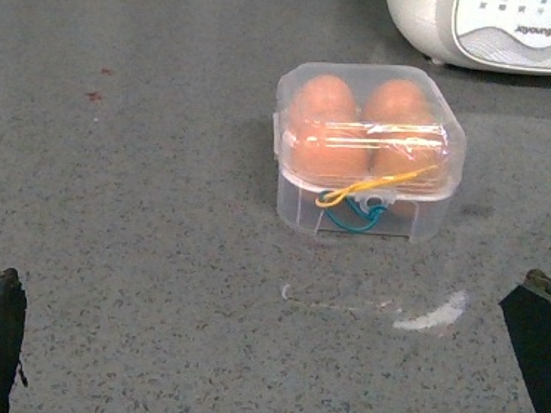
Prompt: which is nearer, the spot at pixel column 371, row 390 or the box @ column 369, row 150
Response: spot at pixel column 371, row 390

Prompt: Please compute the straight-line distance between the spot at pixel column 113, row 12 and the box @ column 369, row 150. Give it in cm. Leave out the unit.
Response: 42

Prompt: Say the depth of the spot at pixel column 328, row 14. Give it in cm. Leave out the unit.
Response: 67

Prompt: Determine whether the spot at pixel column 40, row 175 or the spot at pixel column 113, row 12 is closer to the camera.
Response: spot at pixel column 40, row 175

